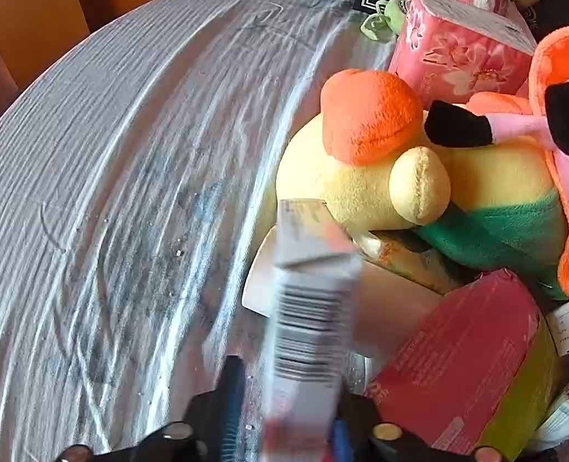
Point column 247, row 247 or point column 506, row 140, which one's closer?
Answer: Point column 506, row 140 is in front.
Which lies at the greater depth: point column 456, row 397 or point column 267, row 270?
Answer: Point column 267, row 270 is further away.
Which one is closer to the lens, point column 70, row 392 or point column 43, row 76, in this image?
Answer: Point column 70, row 392 is the nearer one.
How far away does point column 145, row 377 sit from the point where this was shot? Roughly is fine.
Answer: Point column 145, row 377 sits about 16 cm away.
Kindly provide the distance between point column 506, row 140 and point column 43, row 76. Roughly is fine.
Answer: Estimated: 44 cm.
